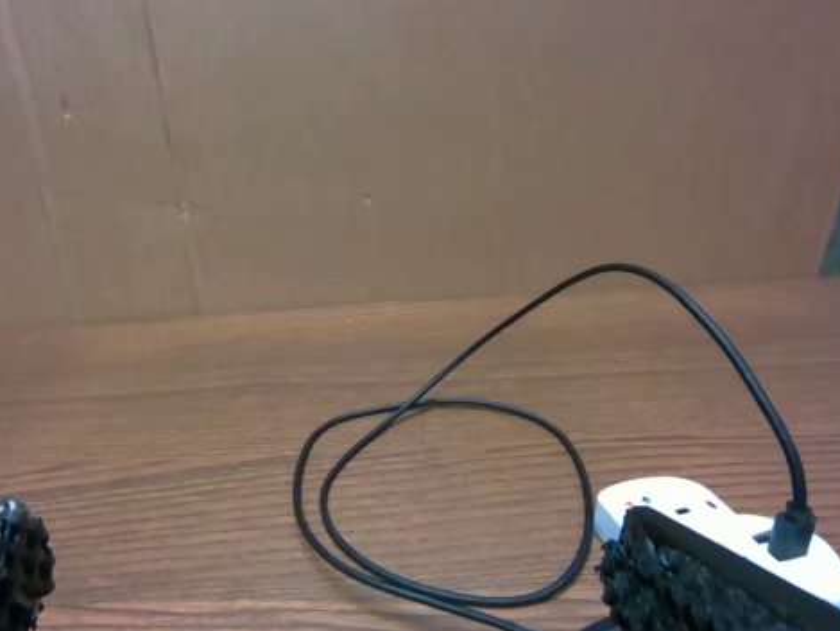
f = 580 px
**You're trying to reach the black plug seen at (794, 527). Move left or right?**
Right.

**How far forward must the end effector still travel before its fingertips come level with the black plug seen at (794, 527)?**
~4.1 inches.

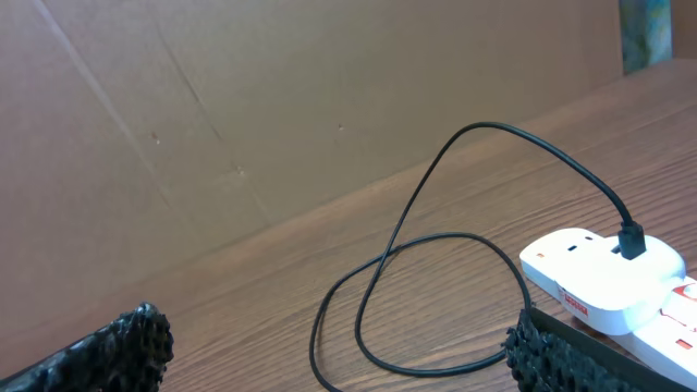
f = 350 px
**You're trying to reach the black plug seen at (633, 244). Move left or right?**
Right.

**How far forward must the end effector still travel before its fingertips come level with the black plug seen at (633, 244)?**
~4.7 inches.

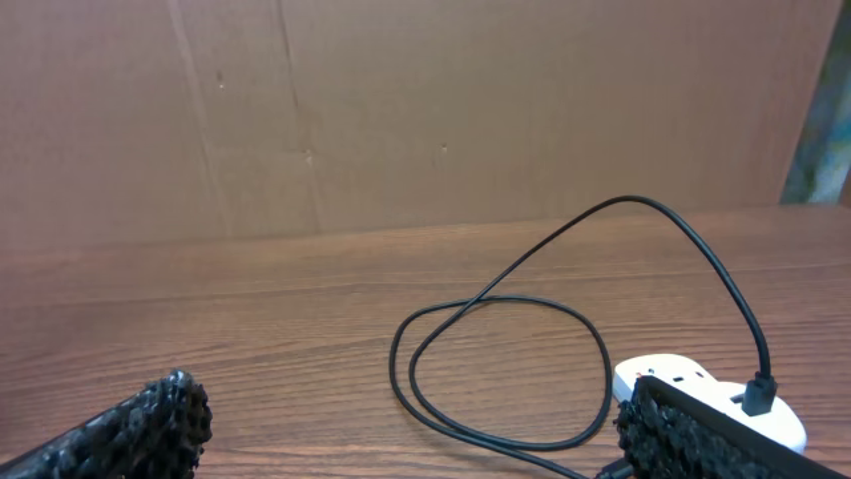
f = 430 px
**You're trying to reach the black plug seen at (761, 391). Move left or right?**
Right.

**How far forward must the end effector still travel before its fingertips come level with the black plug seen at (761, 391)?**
~4.1 inches.

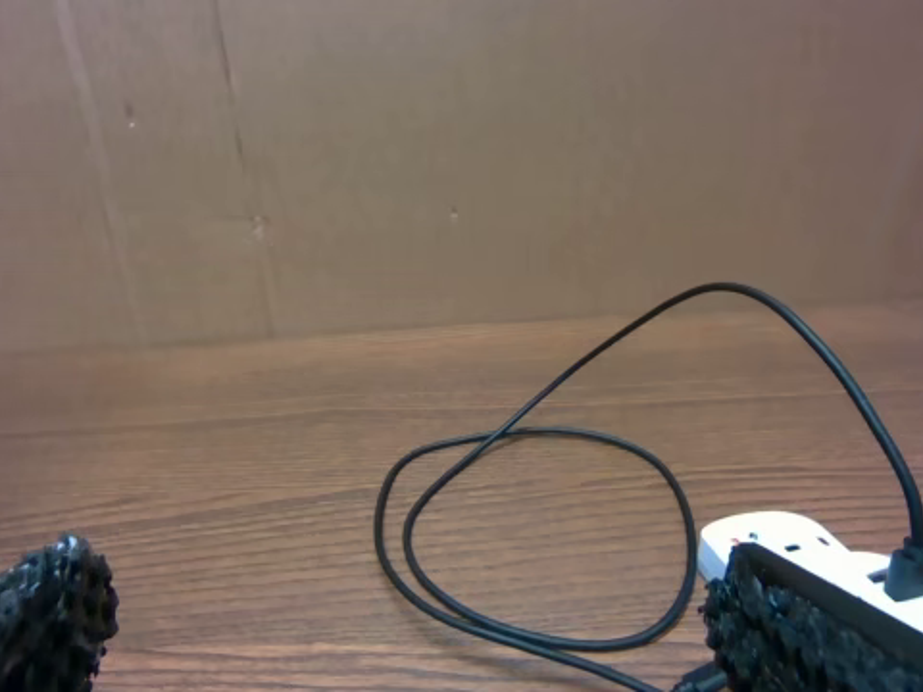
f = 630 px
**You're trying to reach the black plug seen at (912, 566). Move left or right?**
Right.

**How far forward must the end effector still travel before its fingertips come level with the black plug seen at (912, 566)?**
~4.1 inches.

